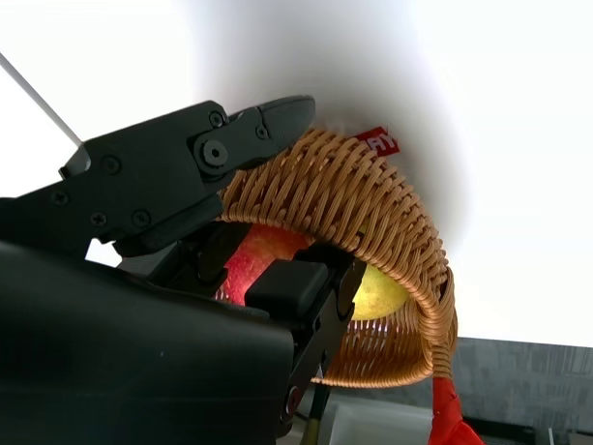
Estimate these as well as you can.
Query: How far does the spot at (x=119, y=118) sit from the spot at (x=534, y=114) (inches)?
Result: 9.7
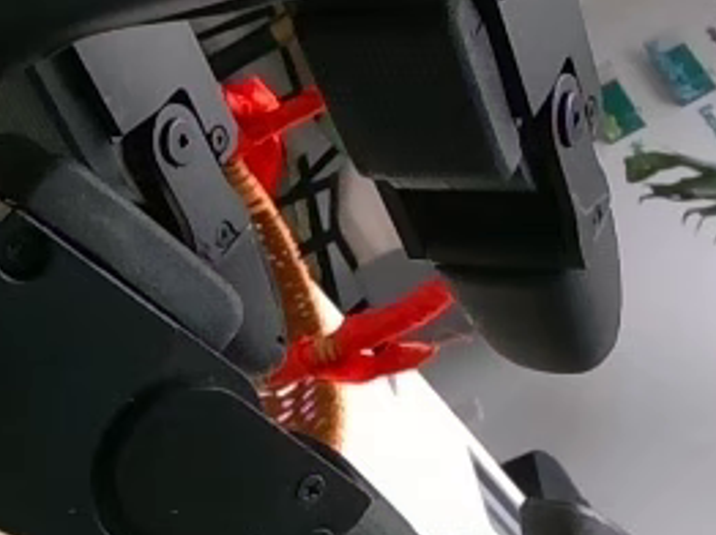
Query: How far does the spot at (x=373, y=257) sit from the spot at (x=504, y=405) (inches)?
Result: 24.7
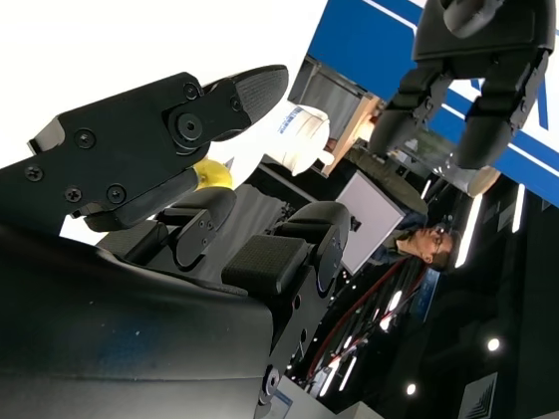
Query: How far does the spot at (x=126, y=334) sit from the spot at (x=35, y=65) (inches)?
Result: 8.9
